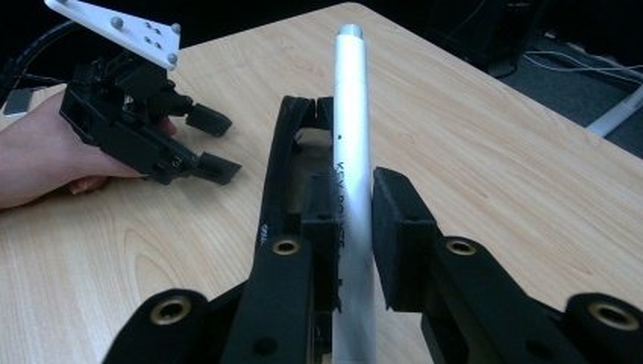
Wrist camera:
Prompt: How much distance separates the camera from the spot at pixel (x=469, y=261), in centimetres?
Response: 6.7

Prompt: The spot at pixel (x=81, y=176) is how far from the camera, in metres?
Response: 0.248

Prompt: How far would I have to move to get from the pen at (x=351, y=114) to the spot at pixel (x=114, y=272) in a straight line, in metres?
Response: 0.234

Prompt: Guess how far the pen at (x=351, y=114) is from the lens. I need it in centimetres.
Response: 11.2

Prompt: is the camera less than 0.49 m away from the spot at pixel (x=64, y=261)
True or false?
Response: True

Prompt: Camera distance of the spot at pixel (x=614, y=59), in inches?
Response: 65.6

